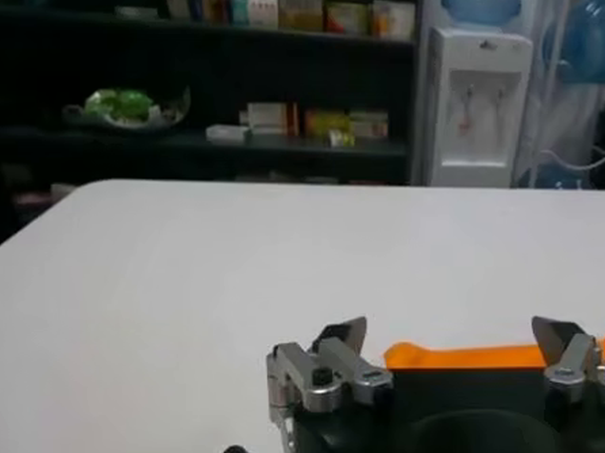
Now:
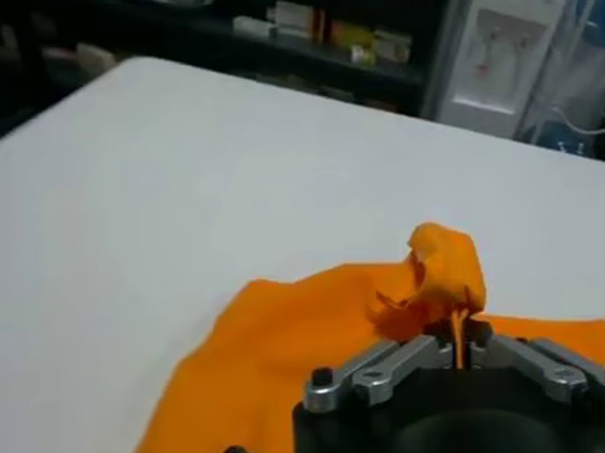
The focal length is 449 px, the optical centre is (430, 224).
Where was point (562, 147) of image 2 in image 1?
[559, 186]
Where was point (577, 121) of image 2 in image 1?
[569, 159]
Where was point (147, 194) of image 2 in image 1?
[103, 355]
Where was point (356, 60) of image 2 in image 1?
[335, 144]
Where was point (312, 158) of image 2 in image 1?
[313, 258]
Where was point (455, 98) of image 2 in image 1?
[442, 162]
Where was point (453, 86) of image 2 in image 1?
[439, 150]
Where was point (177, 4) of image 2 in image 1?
[147, 127]
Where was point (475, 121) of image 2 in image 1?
[468, 180]
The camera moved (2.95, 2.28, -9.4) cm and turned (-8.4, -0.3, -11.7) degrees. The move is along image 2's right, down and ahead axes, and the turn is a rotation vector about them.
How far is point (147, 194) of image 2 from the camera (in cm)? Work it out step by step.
Same point in image 1: (103, 355)
Lens distortion: small
Corrected for the turn = (103, 355) rotated by (8.4, 0.3, 11.7) degrees = (101, 220)
Disparity in x = 101 − 147 = -46 px
Pixels from centre = 101 − 430 = -329 px
Depth = (focal length × move right − pixels from centre × move ahead) ÷ disparity = (449 × 2.95 − (-329) × (-9.4)) ÷ (-46) = (1324.55 − 3092.6) ÷ (-46) = -1768.05 ÷ (-46) = 38.4 cm
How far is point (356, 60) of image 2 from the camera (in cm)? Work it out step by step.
Same point in image 1: (335, 144)
Lens distortion: small
Corrected for the turn = (335, 144) rotated by (8.4, 0.3, 11.7) degrees = (359, 56)
Disparity in y = 56 − 60 = -4 px, too small to triangulate
Depth ≈ 159.6 cm
